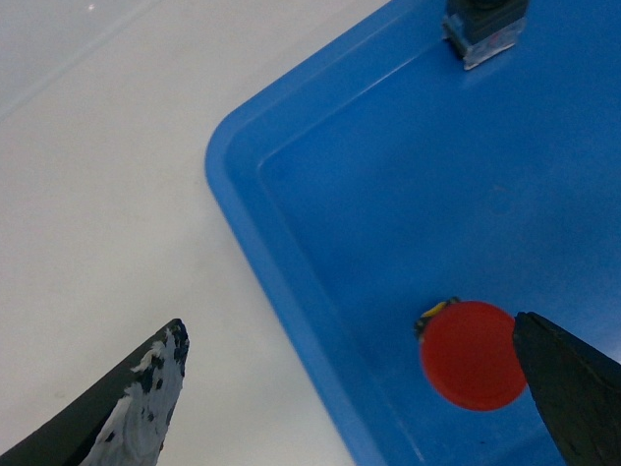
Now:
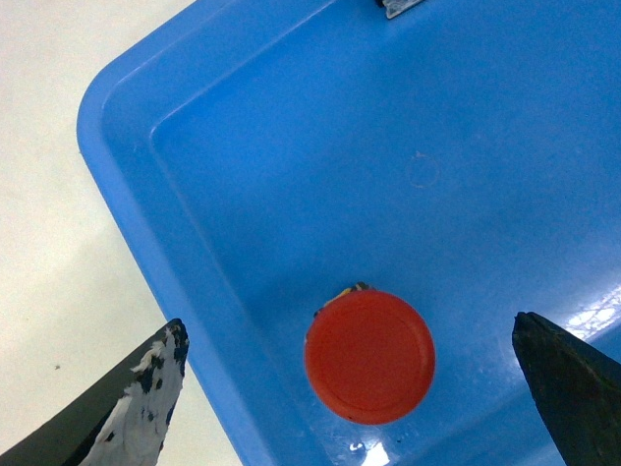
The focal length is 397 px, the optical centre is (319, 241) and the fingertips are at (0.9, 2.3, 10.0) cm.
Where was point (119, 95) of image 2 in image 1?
[238, 138]
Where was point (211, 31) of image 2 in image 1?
[316, 83]
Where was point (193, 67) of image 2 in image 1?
[297, 113]
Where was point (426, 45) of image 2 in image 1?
[500, 93]
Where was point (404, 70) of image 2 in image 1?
[480, 115]
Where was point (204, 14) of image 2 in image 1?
[312, 70]
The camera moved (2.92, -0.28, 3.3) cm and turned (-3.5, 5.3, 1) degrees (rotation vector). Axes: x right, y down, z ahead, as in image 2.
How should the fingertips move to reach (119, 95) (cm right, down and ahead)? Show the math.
In image 1: (238, 138)
Lens distortion: small
With the camera's turn undone = (238, 138) rotated by (3.5, -5.3, -1) degrees = (195, 111)
Shift in x = 195 - 119 = 76 px
Pixels from centre = 195 - 319 = -124 px
Depth = (focal length * move right - pixels from centre * move ahead) / shift = (397 * 2.92 - (-124) * 3.3) / 76 = (1159.24 - (-409.2)) / 76 = 1568.44 / 76 = 20.6 cm
Right of the camera = (x - centre x) * depth / focal length = (119 - 319) * 20.6 / 397 = -10.4 cm
Down from the camera = (y - centre y) * depth / focal length = (95 - 241) * 20.6 / 397 = -7.6 cm
Offset = (right, down, depth) - fingertips = (-10.4, -7.6, 20.6) - (0.9, 2.3, 10.0) = (-11.3, -9.9, 10.6) cm
Between the fingers? no
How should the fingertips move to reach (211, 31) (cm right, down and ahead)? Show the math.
In image 1: (316, 83)
Lens distortion: small
With the camera's turn undone = (316, 83) rotated by (3.5, -5.3, -1) degrees = (275, 54)
Shift in x = 275 - 211 = 64 px
Pixels from centre = 275 - 319 = -44 px
Depth = (focal length * move right - pixels from centre * move ahead) / shift = (397 * 2.92 - (-44) * 3.3) / 64 = (1159.24 - (-145.2)) / 64 = 1304.44 / 64 = 20.4 cm
Right of the camera = (x - centre x) * depth / focal length = (211 - 319) * 20.4 / 397 = -5.5 cm
Down from the camera = (y - centre y) * depth / focal length = (31 - 241) * 20.4 / 397 = -10.8 cm
Offset = (right, down, depth) - fingertips = (-5.5, -10.8, 20.4) - (0.9, 2.3, 10.0) = (-6.4, -13.1, 10.4) cm
Between the fingers? no
